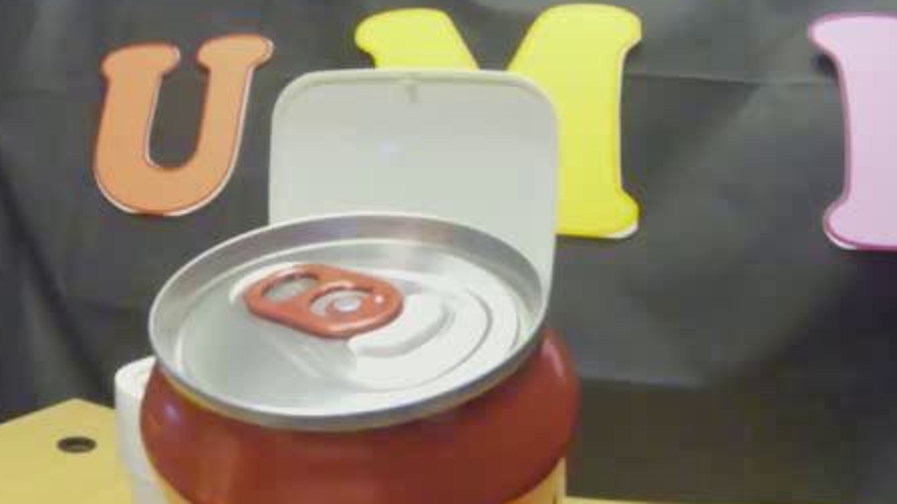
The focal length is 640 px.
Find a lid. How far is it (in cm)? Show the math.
Location: (339, 321)
Edges: (150, 321), (541, 321)
Span in pixels = 541 − 150 = 391 px
Actual span ≈ 5.5 cm
Depth = focal length × actual span ÷ span in pixels = 640 × 5.5 ÷ 391 = 9.0 cm
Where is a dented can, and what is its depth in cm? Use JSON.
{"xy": [357, 412], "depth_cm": 7.2}
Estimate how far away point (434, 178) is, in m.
0.40
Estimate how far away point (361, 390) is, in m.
0.07
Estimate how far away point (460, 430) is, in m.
0.08
